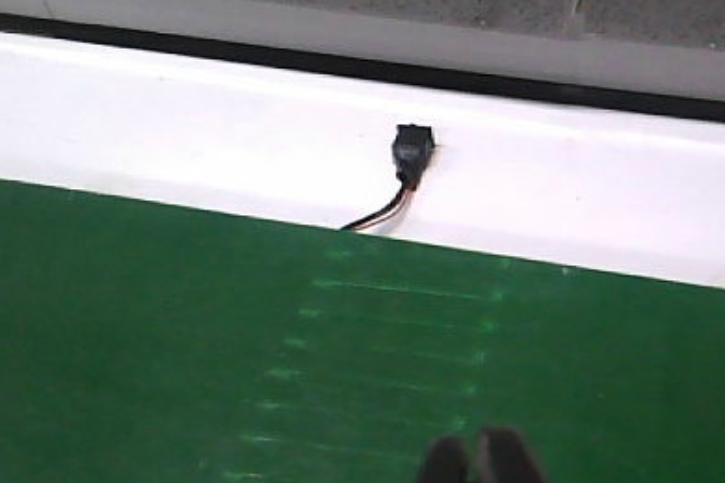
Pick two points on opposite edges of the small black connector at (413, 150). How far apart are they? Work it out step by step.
Real size ~ 3.8 cm
Edges: (413, 125), (413, 190)
Apparent size = 190 - 125 = 65 px
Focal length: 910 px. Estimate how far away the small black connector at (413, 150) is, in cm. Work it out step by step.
Distance from the camera = focal length * real size / apparent size = 910 * 3.8 / 65 = 53.2 cm
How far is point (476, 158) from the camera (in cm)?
51.6
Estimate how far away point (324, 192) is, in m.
0.509
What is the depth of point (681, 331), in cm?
34.6
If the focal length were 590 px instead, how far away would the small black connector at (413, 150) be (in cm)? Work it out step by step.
Distance from the camera = focal length * real size / apparent size = 590 * 3.8 / 65 = 34.5 cm
